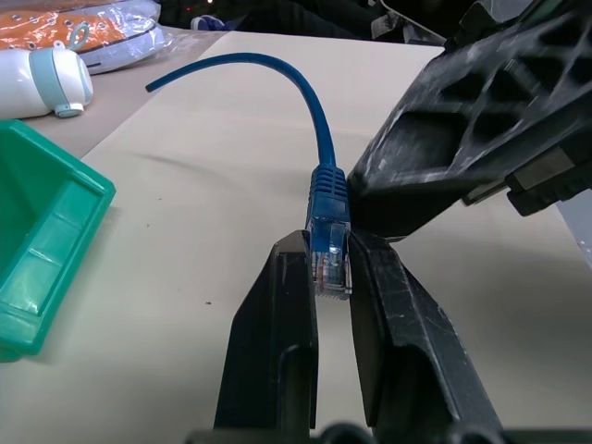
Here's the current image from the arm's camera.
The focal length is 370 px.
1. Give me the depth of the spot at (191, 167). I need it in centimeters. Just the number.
30.0
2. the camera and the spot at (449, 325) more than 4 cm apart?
Yes.
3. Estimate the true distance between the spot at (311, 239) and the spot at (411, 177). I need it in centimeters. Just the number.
2.8
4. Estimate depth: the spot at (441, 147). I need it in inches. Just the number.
3.2
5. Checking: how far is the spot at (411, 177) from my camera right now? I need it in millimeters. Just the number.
84
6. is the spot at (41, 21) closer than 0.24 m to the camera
No.
